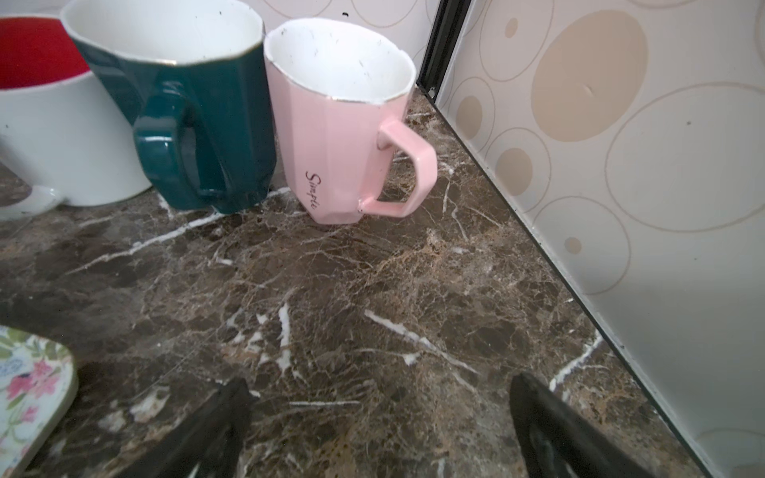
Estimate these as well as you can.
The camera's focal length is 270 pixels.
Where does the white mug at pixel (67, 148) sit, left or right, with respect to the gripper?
Left.
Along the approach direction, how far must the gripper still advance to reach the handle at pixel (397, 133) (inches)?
3 in.
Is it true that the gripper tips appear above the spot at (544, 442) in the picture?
Yes.
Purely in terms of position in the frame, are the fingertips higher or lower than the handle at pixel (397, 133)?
Lower.
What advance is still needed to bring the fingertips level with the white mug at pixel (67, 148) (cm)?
10 cm.
